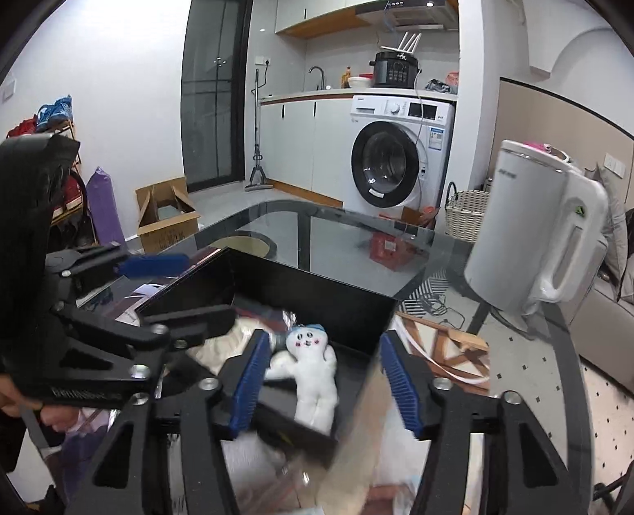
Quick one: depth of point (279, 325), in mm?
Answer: 228
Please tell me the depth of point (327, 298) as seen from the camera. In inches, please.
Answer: 8.3
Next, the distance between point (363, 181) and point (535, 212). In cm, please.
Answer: 124.5
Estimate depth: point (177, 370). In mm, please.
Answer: 168
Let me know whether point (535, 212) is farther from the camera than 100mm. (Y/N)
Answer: Y
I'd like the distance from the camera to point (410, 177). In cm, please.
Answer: 113.1
